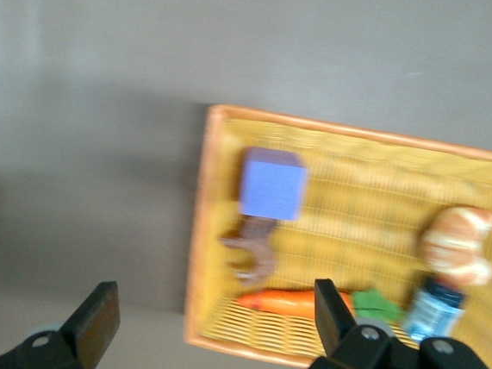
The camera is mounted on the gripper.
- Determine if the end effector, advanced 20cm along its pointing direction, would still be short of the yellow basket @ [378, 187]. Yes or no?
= Yes
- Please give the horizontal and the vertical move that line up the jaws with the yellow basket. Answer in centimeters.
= 18.1 right; 0.3 up
